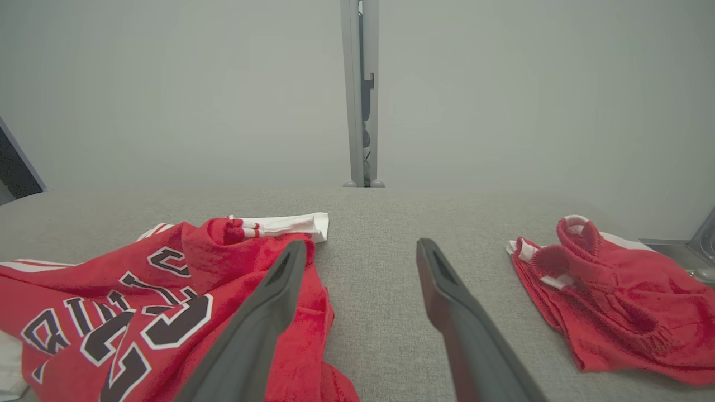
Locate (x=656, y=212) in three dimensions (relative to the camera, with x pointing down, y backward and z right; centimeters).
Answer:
(-3.1, -72.6, 82.6)

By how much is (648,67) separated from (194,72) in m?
1.002

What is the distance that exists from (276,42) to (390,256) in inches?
22.19

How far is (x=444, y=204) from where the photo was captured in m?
0.393

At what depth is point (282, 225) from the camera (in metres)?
0.236

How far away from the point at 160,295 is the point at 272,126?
55.0cm

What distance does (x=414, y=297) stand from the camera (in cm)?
24.1

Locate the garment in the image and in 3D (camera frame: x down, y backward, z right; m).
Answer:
[139,312], at (0.061, -0.184, -0.149)

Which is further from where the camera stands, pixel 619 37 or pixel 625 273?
pixel 619 37

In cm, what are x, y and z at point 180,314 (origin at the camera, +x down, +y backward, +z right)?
(5.7, -17.1, -11.1)

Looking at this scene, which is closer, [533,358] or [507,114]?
[533,358]

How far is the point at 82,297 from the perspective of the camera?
22.4 cm

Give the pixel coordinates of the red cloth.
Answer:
[619, 290]

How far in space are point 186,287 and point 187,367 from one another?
0.306ft

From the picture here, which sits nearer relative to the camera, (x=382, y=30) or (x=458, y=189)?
(x=382, y=30)

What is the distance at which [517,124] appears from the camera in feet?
2.106

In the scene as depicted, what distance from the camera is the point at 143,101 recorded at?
67.5cm

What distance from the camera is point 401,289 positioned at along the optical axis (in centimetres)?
24.9

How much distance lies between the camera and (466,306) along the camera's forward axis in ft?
0.243
